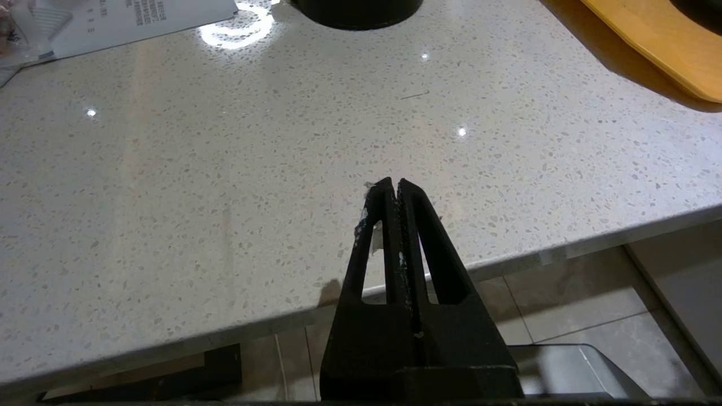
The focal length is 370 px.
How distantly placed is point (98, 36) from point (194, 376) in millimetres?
717

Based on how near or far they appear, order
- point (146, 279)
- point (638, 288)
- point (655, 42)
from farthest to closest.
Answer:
point (638, 288), point (655, 42), point (146, 279)

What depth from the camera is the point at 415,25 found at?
34.7 centimetres

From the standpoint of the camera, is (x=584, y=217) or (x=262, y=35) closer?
(x=584, y=217)

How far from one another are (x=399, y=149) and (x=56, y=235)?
9.34 inches

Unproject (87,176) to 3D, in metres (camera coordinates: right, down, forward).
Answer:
(-0.196, -0.021, 0.259)

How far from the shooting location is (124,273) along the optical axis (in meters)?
0.22

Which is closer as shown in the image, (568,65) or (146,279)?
(146,279)

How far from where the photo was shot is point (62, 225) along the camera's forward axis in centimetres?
23.9

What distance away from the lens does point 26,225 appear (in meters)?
0.24

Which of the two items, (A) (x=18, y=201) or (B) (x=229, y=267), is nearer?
(B) (x=229, y=267)

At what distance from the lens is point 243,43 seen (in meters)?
0.33

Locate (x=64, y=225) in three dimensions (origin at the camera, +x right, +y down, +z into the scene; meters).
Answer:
(-0.196, 0.013, 0.239)

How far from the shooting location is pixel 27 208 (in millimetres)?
246

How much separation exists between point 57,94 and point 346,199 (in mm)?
267

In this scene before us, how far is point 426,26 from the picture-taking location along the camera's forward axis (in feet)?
1.13

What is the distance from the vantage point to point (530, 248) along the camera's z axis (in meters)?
0.23

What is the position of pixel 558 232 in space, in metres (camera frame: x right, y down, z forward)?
(0.126, 0.017, 0.231)

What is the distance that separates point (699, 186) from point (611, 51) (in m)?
0.15

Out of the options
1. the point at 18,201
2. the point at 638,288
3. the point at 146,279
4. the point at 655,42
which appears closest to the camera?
the point at 146,279

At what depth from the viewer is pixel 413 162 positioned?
26.1 centimetres

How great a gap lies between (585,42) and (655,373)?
100.9cm

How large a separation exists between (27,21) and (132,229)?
0.831 feet
